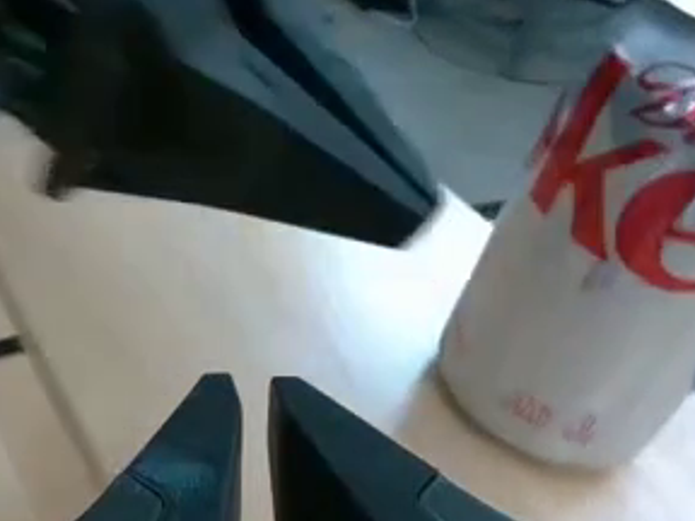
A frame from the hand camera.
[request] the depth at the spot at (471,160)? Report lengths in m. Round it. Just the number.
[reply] 2.62
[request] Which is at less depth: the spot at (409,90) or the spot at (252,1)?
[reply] spot at (252,1)
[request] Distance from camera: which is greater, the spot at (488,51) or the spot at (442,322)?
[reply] spot at (488,51)
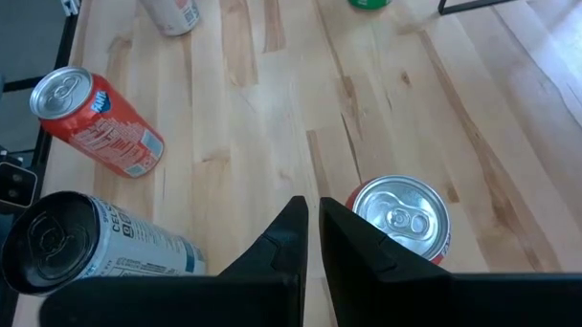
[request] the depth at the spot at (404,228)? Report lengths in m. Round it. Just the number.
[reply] 0.17
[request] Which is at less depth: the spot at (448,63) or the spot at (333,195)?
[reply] spot at (333,195)
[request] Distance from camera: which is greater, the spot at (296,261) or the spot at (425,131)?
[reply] spot at (425,131)
